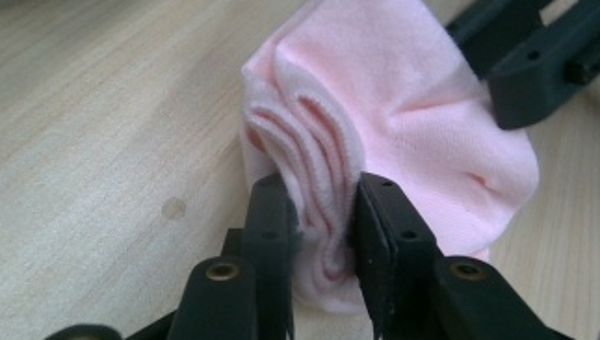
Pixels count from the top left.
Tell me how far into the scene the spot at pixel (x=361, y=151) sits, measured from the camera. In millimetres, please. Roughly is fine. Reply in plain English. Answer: Around 94 mm.
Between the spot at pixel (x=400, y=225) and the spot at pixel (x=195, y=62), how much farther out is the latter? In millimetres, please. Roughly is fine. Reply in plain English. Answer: By about 57 mm.
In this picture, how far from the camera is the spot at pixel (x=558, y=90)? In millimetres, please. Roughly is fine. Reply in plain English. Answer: It's 111 mm away.
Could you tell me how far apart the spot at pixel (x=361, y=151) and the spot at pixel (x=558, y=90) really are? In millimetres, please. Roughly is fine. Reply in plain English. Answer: The distance is about 60 mm.
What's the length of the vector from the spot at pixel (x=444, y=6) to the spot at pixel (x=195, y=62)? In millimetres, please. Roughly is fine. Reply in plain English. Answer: Roughly 142 mm.
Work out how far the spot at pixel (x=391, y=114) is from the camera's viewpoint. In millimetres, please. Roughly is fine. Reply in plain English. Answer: 103 mm or so.
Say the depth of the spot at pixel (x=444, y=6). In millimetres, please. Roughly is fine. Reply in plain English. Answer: It's roughly 209 mm from the lens.
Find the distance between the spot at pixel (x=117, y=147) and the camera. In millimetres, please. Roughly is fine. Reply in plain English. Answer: Somewhere near 107 mm.
